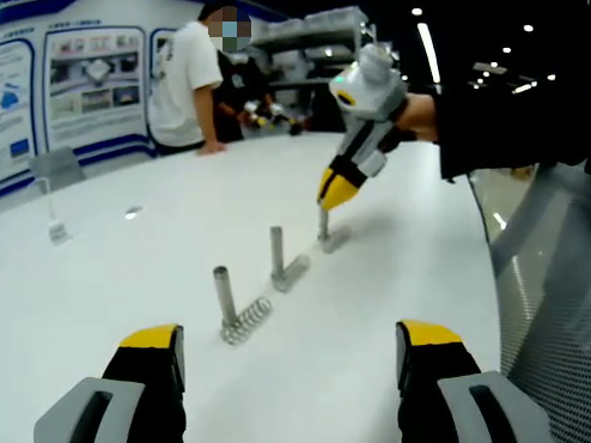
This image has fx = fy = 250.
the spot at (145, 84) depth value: 65 inches
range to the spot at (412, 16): 105 inches
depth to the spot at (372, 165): 11 inches
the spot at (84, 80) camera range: 47 inches
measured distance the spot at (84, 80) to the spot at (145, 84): 23 inches
